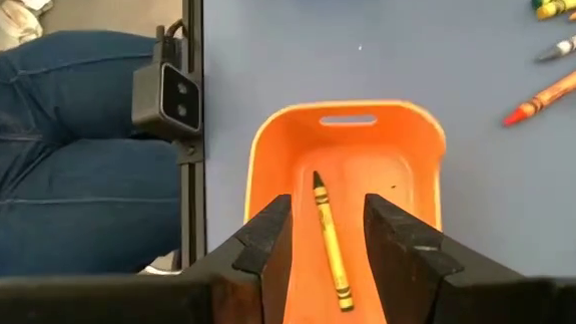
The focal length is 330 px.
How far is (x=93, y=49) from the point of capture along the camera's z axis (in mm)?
512

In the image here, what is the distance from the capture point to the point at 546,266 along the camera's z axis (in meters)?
0.184

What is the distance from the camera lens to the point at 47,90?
48.4 centimetres

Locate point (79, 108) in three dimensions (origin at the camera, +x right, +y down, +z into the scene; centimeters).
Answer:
(-31.0, -7.9, 49.5)

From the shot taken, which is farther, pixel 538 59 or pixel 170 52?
pixel 170 52

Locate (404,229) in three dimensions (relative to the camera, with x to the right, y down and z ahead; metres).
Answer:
(0.028, 0.016, 0.077)

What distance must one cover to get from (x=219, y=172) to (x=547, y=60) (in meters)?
0.242

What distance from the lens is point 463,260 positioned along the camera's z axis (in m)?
0.062

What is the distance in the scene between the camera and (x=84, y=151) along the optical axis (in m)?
0.477

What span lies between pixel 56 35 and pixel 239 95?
0.433 m

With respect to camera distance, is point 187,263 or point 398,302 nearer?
point 398,302

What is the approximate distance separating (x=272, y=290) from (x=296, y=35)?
235 millimetres

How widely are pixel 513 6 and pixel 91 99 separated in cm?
53.1

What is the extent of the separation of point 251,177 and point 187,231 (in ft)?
0.337

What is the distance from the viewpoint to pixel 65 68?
19.37 inches

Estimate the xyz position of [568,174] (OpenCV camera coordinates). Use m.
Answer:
(0.169, 0.007, 0.190)

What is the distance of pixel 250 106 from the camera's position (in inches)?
10.43

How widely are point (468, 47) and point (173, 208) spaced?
391 millimetres

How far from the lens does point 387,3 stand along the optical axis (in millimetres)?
249

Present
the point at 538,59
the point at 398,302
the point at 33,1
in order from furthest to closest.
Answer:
the point at 33,1 > the point at 538,59 > the point at 398,302

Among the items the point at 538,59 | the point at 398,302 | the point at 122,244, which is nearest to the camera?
the point at 398,302

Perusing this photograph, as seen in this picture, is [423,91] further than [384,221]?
Yes

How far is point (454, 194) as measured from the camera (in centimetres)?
20.6
